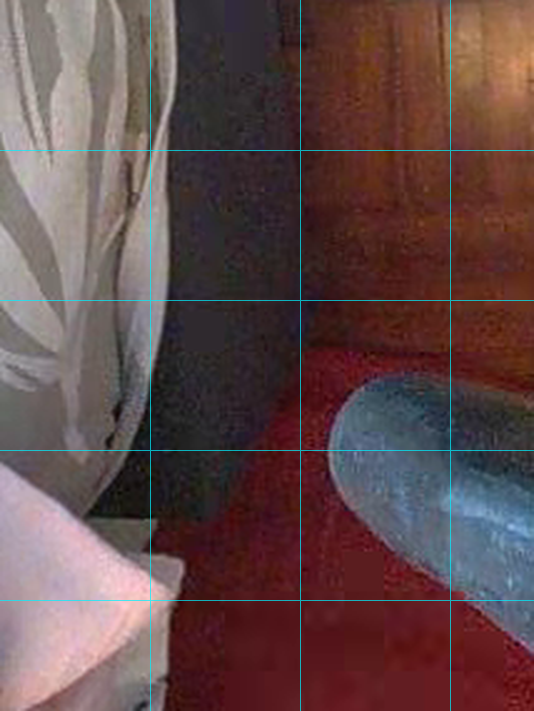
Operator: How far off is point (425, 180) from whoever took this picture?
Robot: approximately 631 millimetres
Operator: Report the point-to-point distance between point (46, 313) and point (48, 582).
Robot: approximately 85 millimetres
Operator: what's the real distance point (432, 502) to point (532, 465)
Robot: approximately 10 millimetres
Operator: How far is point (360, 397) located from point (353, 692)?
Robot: approximately 412 millimetres
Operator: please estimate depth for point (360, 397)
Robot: approximately 103 millimetres
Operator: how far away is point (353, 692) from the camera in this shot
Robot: approximately 485 millimetres
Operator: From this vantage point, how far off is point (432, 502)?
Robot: approximately 77 millimetres
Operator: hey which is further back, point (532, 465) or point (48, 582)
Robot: point (48, 582)
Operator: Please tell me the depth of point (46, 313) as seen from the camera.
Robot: approximately 308 millimetres
